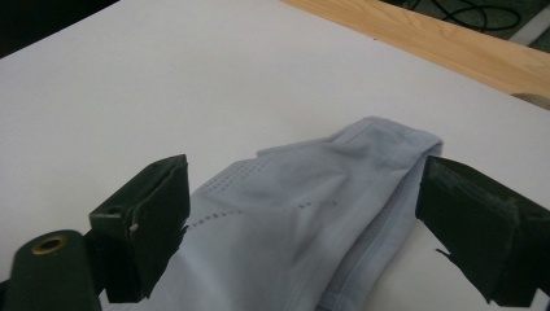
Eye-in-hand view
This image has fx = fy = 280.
Quick check: how far is the wooden strip seen at (x=440, y=44) from pixel (x=405, y=38) in cm?
Answer:
about 3.8cm
garment visible?
Answer:
yep
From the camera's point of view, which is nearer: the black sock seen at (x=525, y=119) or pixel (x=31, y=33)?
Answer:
not visible
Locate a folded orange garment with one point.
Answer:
no folded orange garment in view
So how far is pixel (x=16, y=202) from pixel (x=56, y=206) in cm?
Answer:
about 4.4cm
Please compute the straight-line distance between pixel (x=162, y=48) and pixel (x=117, y=26). Measure in cm.
Answer:
about 11.6cm
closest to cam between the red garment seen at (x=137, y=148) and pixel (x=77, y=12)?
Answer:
can't see any red garment
